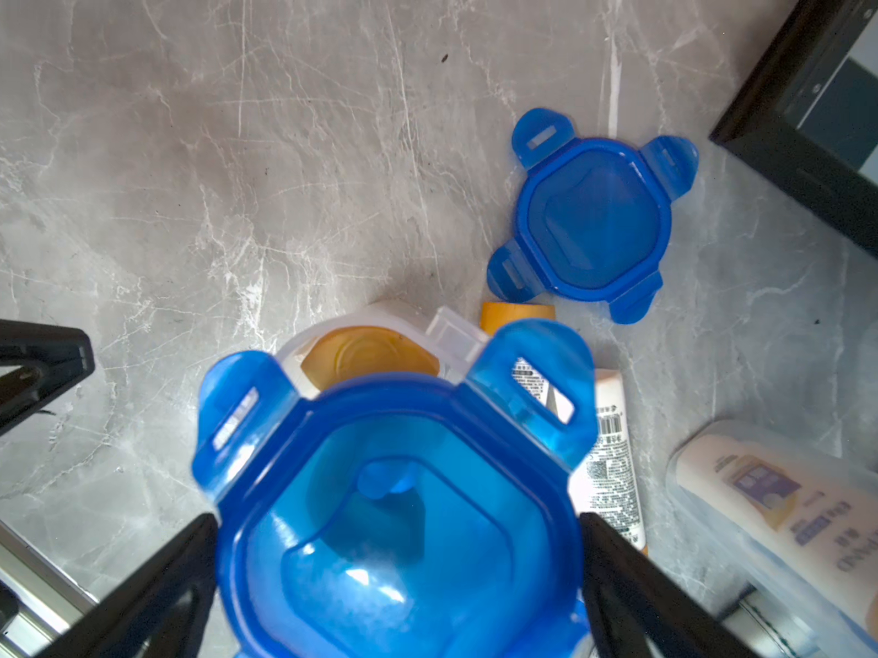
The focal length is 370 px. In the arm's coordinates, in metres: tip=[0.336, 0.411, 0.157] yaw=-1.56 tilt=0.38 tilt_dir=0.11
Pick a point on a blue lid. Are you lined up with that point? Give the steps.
Blue lid: at (593, 218)
Spot straight below the gripper: (398, 533)
Offset right in the picture: about 0.105 m
Offset up in the picture: about 0.097 m
Picture right, in the arm's axes = (cos(yaw), sin(yaw)) = (cos(-1.56), sin(-1.56)) = (0.011, -1.000)
Picture up, in the arm's axes = (-sin(yaw), cos(yaw)) = (1.000, 0.011)
Move = offset right * picture right + offset up * picture up = 0.105 * (0.011, -1.000) + 0.097 * (1.000, 0.011) = (0.098, -0.104) m
Goal = tip + move = (0.336, 0.411) + (0.098, -0.104) = (0.434, 0.307) m
Length of the move = sqrt(0.098^2 + (-0.104)^2) = 0.143 m
Lined up (within 0.02 m)? 0.143 >= 0.02, so no
